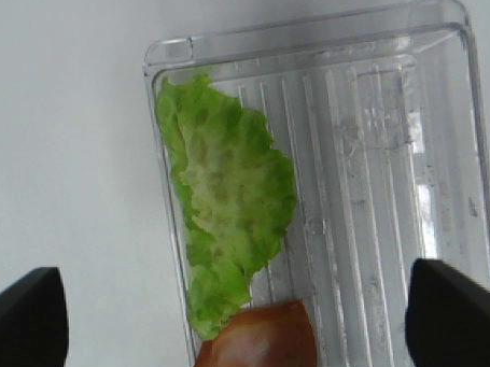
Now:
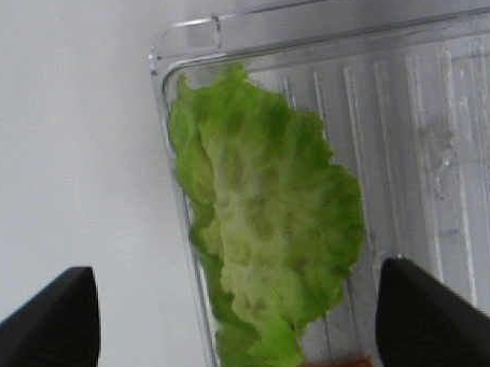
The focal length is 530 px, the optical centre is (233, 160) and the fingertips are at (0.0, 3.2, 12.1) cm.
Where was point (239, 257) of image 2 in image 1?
[203, 216]
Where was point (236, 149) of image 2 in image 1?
[202, 135]
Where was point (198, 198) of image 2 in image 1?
[175, 165]
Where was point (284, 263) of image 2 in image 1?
[237, 223]
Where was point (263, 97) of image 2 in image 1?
[222, 99]
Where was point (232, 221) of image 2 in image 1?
[198, 188]
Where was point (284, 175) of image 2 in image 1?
[238, 157]
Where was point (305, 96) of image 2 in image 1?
[253, 100]
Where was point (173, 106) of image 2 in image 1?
[159, 95]
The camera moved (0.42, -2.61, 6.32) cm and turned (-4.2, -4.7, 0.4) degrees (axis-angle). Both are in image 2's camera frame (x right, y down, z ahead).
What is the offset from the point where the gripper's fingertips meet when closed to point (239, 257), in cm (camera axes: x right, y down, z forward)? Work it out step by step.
Same point in image 1: (203, 216)
Lens distortion: small
With the camera's turn undone = (203, 216) rotated by (4.2, 4.7, -0.4) degrees = (247, 177)
Disparity in y = 177 − 257 = -80 px
Pixels from centre = 177 − 160 = 17 px
Depth = (focal length × move down − pixels from centre × move ahead) / disparity = (530 × (-2.61) − 17 × 6.32) / (-80) = (-1383.3 − 107.44) / (-80) = -1490.74 / (-80) = 18.6 cm
Right of the camera = (x − centre x) × depth / focal length = (239 − 233) × 18.6 / 530 = 0.2 cm
Down from the camera = (y − centre y) × depth / focal length = (257 − 160) × 18.6 / 530 = 3.4 cm
Offset = (right, down, depth) − fingertips = (0.2, 3.4, 18.6) − (0.0, 3.2, 12.1) = (0.2, 0.2, 6.5) cm
Between the fingers? no
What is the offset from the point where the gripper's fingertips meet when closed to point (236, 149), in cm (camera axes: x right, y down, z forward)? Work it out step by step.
Same point in image 1: (202, 135)
Lens distortion: small
With the camera's turn undone = (202, 135) rotated by (4.2, 4.7, -0.4) degrees = (245, 96)
Disparity in y = 96 − 149 = -53 px
Pixels from centre = 96 − 160 = -64 px
Depth = (focal length × move down − pixels from centre × move ahead) / disparity = (530 × (-2.61) − (-64) × 6.32) / (-53) = (-1383.3 − (-404.48)) / (-53) = -978.82 / (-53) = 18.5 cm
Right of the camera = (x − centre x) × depth / focal length = (236 − 233) × 18.5 / 530 = 0.1 cm
Down from the camera = (y − centre y) × depth / focal length = (149 − 160) × 18.5 / 530 = -0.4 cm
Offset = (right, down, depth) − fingertips = (0.1, -0.4, 18.5) − (0.0, 3.2, 12.1) = (0.1, -3.6, 6.4) cm
Between the fingers? no
